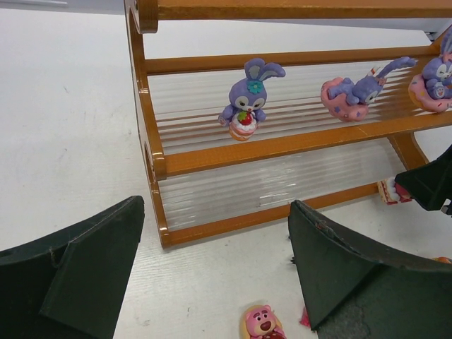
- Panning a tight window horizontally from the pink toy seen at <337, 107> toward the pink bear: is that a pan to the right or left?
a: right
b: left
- b: left
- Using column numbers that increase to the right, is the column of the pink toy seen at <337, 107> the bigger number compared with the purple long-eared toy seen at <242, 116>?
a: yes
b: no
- a: yes
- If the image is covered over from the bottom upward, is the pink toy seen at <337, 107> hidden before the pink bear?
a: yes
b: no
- b: no
